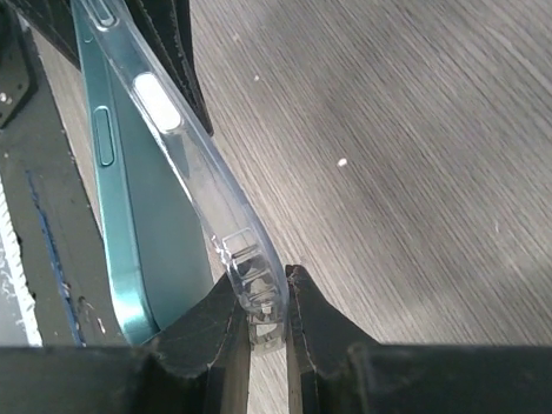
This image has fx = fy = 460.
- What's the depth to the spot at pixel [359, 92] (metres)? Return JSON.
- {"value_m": 0.240}
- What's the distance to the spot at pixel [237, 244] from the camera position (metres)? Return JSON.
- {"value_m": 0.104}
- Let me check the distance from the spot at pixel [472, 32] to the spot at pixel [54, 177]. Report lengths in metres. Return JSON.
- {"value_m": 0.337}
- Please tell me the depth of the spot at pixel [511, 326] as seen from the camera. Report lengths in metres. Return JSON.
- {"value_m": 0.190}
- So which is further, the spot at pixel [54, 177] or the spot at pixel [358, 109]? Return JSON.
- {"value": "spot at pixel [54, 177]"}
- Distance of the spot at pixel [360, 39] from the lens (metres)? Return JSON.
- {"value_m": 0.242}
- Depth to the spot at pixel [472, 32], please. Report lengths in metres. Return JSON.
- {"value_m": 0.211}
